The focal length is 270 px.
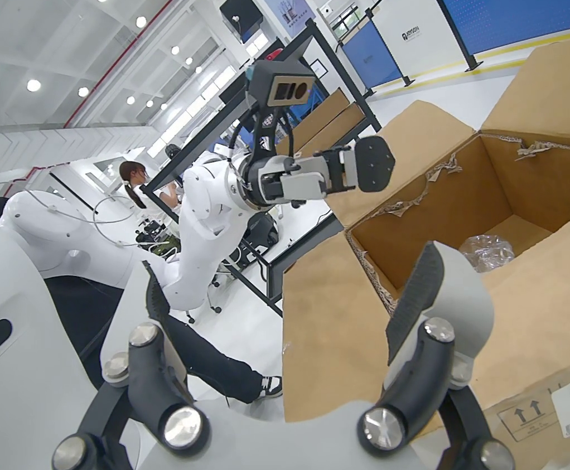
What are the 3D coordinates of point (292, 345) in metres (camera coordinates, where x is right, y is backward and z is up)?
(0.007, -0.293, -0.123)

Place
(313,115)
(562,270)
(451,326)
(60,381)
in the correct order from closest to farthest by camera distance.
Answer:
(451,326)
(562,270)
(60,381)
(313,115)

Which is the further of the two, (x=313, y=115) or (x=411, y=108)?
(x=313, y=115)

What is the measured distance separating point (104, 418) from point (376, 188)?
0.931 ft

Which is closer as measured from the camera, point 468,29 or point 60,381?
point 60,381

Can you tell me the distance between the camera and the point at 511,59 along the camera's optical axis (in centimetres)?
193.2

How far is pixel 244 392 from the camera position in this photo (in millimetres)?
1124

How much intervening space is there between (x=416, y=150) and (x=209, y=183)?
1.030 feet

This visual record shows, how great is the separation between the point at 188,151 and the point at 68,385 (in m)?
0.703

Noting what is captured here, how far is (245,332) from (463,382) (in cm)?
178.4

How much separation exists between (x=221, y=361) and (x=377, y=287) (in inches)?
38.65

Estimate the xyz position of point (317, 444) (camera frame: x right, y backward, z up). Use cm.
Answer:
(0.7, -5.6, -4.4)

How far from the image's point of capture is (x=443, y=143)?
15.24 inches

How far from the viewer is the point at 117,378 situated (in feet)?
0.239

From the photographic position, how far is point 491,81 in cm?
198.8

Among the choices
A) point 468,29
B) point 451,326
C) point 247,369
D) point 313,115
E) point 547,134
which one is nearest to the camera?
point 451,326

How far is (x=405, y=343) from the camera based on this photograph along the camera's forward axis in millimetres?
74

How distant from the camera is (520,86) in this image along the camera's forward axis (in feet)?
1.029

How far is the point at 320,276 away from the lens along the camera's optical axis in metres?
0.364

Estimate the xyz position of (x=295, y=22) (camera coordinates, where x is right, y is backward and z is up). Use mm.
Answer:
(133, -3533, 2853)

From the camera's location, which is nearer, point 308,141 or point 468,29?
point 308,141

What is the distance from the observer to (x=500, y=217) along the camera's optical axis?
1.364ft
